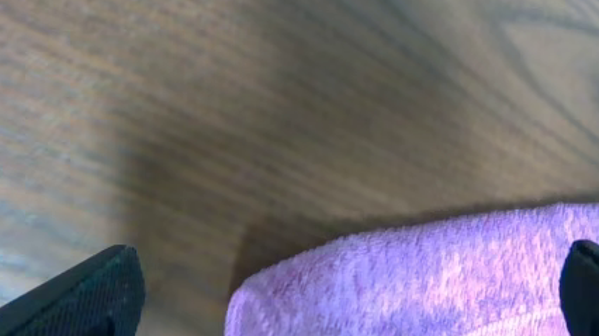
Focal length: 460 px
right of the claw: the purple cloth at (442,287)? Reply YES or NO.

YES

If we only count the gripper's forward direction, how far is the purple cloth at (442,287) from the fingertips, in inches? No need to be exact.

3 inches

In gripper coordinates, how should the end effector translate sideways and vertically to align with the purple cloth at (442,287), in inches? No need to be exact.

2 inches to the right and 4 inches down

